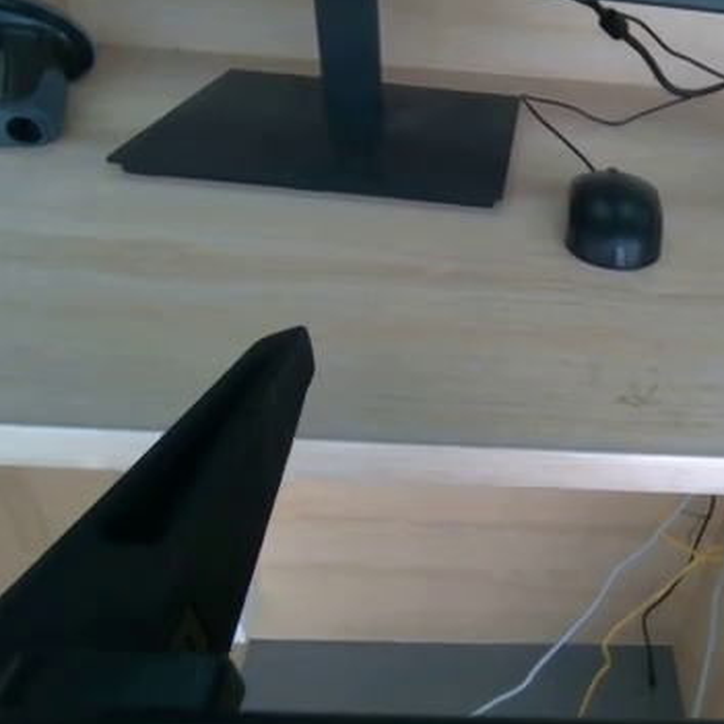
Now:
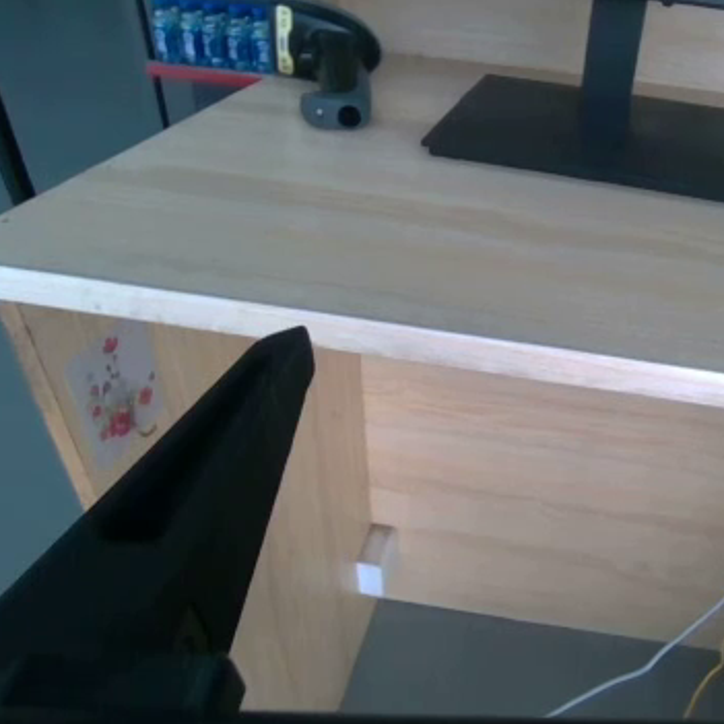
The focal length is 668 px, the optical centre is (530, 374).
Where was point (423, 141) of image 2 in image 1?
[111, 156]
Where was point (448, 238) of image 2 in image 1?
[90, 285]
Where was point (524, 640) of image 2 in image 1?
[408, 663]
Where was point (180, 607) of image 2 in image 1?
on the gripper
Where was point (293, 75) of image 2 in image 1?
out of view
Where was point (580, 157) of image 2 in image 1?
[309, 164]
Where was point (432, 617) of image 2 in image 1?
[307, 653]
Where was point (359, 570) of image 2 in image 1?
hidden
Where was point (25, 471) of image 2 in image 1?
out of view
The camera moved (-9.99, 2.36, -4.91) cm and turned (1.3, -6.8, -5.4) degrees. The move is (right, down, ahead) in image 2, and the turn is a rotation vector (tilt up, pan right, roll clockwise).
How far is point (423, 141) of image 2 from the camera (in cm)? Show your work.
Same point in image 1: (111, 156)
Lens distortion: too large to triangulate
Estimated depth ≈ 42.9 cm
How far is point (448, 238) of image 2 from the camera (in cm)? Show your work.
Same point in image 1: (90, 285)
Lens distortion: too large to triangulate
Estimated depth ≈ 33.3 cm
